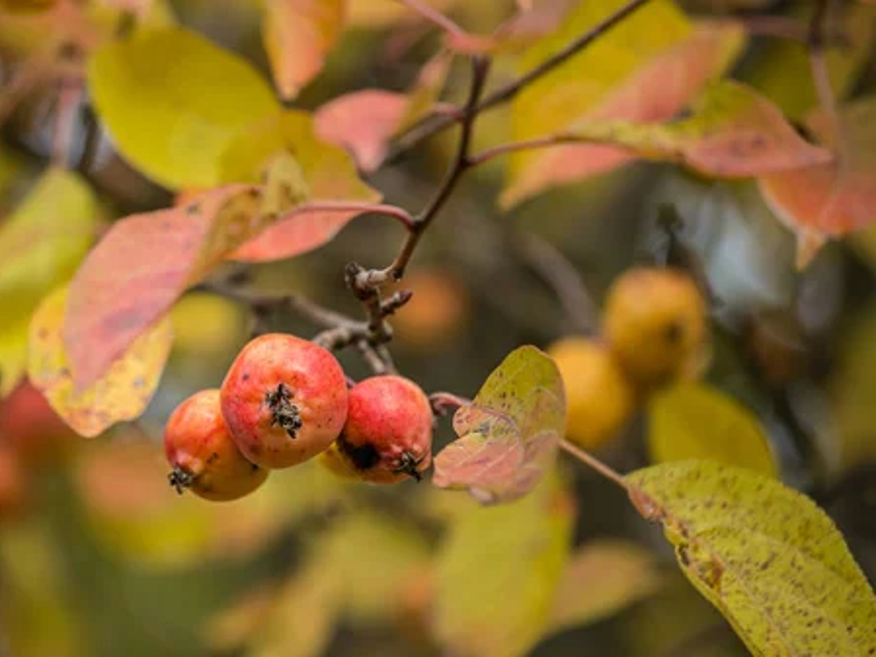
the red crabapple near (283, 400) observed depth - 29.4cm.
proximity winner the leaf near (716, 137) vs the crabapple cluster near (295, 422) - The crabapple cluster.
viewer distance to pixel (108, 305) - 30.4cm.
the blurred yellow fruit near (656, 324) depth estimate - 43.3cm.
